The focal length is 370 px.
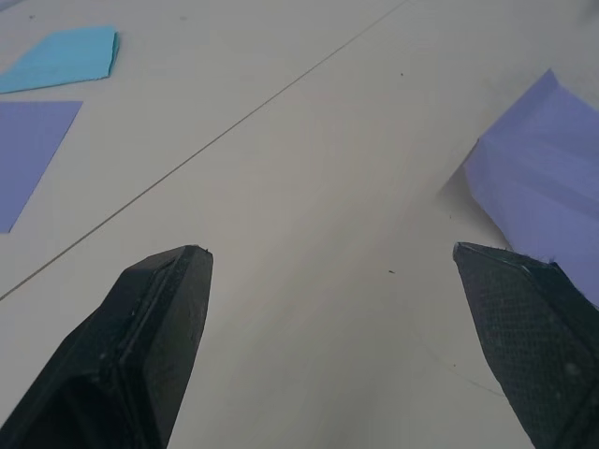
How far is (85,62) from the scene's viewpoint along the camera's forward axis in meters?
0.349

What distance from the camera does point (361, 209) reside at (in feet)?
0.801

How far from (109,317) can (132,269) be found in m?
0.015

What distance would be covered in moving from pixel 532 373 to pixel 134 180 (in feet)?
0.861

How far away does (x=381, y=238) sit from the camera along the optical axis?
22.9cm

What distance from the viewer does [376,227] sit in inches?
9.24

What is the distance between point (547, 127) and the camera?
270 millimetres

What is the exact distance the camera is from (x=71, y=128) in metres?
0.310

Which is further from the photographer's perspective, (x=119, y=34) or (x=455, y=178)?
(x=119, y=34)

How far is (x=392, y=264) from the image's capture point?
0.215 metres

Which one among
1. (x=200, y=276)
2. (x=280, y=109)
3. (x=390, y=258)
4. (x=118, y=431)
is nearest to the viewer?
(x=118, y=431)

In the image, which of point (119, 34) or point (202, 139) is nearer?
point (202, 139)

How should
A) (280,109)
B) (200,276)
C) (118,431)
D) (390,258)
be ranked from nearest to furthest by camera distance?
(118,431)
(200,276)
(390,258)
(280,109)

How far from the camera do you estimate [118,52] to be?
1.231 ft

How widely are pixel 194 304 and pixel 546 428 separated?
0.239 ft

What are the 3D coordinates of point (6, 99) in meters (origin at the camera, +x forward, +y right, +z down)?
(0.335, -0.271, -0.114)

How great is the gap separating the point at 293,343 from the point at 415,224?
109 mm

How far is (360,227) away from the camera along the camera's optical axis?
0.235m

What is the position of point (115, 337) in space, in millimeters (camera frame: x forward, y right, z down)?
(58, -29, 18)

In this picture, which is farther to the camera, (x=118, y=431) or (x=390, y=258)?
(x=390, y=258)

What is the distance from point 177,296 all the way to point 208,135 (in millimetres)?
238

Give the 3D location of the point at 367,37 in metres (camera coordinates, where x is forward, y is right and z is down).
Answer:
(0.360, 0.066, -0.183)

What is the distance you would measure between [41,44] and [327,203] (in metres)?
0.356
